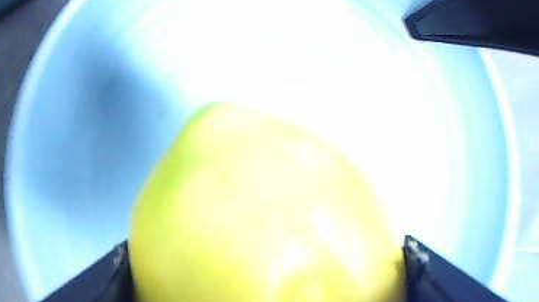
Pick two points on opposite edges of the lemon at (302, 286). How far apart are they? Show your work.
True size ≈ 4.7 cm
Endpoints: (137, 300), (403, 279)
Apparent size = sqrt((403 - 137)^2 + (300 - 279)^2) = 267 px
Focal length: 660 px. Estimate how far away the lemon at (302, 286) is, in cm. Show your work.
Distance from the camera = focal length * true size / apparent size = 660 * 4.7 / 267 = 11.6 cm
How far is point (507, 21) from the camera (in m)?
0.244
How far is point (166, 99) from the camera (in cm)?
26.1
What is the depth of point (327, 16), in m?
0.266
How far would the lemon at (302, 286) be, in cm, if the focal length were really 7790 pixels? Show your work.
Distance from the camera = focal length * true size / apparent size = 7790 * 4.7 / 267 = 137.1 cm
